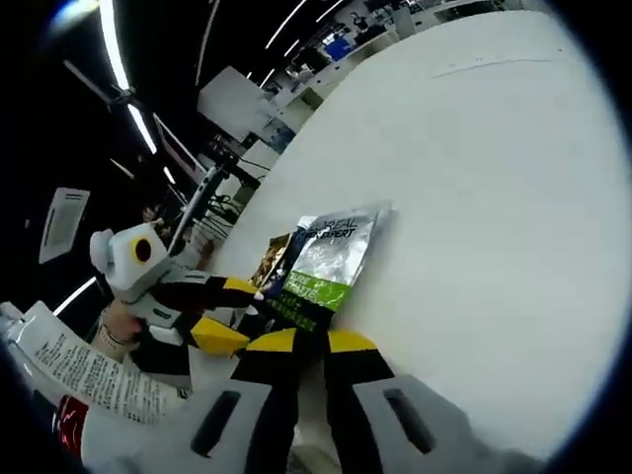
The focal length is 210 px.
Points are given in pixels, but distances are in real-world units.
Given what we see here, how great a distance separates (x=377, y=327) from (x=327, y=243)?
0.083 meters

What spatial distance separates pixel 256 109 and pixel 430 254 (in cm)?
443.2

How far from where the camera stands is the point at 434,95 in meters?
0.169

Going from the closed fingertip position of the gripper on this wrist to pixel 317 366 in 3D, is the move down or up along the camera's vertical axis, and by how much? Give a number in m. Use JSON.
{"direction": "down", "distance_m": 0.028}

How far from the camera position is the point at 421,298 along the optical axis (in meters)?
0.094

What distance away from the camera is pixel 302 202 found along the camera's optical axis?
0.265 meters

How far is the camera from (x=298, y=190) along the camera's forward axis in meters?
0.301

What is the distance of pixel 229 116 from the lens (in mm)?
3452

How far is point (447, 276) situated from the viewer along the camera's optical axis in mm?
88

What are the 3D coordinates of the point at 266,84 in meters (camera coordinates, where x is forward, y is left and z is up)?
(3.880, 1.106, 3.617)

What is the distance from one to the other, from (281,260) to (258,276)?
3.6 cm

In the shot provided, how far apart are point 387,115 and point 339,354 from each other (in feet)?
0.874

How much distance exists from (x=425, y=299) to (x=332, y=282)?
0.206ft

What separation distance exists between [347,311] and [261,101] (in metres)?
4.207

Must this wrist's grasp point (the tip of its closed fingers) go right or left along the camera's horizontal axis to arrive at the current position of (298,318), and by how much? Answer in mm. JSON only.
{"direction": "left", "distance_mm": 21}

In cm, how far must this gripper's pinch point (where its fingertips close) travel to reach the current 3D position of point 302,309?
2.5

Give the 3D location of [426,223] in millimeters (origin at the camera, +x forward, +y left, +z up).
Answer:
(114, -69, 8)

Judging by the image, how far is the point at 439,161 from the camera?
12.6 centimetres

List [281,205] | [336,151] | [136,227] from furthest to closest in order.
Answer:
[281,205], [336,151], [136,227]

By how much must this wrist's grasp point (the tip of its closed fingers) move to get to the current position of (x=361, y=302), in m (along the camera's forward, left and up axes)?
(-0.006, -0.019, 0.015)

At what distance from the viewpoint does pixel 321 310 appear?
129mm

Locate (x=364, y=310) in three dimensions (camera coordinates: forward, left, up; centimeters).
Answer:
(11.7, -3.1, -4.4)

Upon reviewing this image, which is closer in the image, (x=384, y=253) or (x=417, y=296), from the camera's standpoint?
(x=417, y=296)

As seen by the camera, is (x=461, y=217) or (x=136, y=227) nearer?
(x=461, y=217)

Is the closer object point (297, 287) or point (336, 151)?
point (297, 287)

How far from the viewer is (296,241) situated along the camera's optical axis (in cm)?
21.0

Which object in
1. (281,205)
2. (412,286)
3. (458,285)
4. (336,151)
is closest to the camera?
(458,285)
